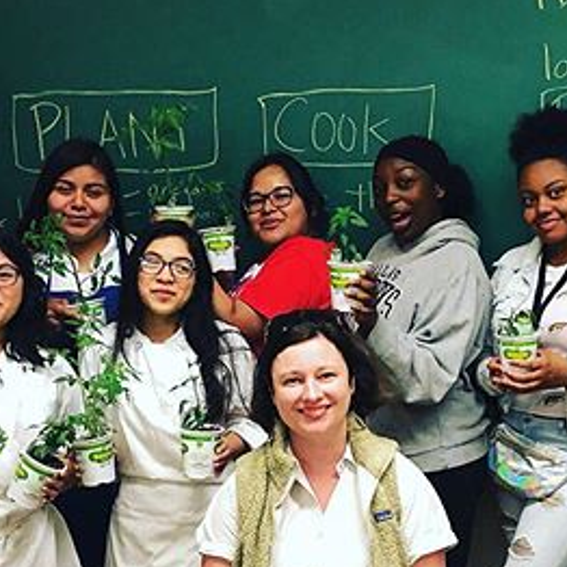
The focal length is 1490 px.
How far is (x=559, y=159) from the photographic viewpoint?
3.60 metres

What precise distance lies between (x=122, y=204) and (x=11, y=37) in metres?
0.79

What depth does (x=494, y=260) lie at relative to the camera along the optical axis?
3.99 m

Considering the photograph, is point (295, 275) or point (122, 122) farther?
point (122, 122)

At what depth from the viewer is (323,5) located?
4.08 meters

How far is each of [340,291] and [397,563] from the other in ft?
2.19

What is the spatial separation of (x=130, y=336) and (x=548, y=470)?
3.58 feet

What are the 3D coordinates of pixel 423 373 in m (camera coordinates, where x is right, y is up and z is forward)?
(0.34, -0.22, 3.62)

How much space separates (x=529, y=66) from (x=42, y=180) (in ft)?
4.20

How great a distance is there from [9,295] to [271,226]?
82 centimetres

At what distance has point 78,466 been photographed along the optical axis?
10.7 feet

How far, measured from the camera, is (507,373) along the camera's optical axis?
3457 mm

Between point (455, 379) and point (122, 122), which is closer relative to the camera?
point (455, 379)

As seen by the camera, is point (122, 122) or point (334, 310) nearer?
point (334, 310)

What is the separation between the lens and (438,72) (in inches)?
157

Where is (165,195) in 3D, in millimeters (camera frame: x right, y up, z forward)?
(-335, 247, 4280)

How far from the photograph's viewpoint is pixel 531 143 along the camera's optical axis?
3772 mm

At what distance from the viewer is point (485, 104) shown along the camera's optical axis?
3948mm

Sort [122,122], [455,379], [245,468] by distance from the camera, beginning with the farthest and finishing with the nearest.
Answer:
[122,122] → [455,379] → [245,468]

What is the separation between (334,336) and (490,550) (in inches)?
49.4

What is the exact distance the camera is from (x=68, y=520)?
3.82 metres

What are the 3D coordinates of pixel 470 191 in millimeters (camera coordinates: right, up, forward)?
(493, 241, 3951)

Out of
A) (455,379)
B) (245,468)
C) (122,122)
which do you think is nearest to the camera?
(245,468)
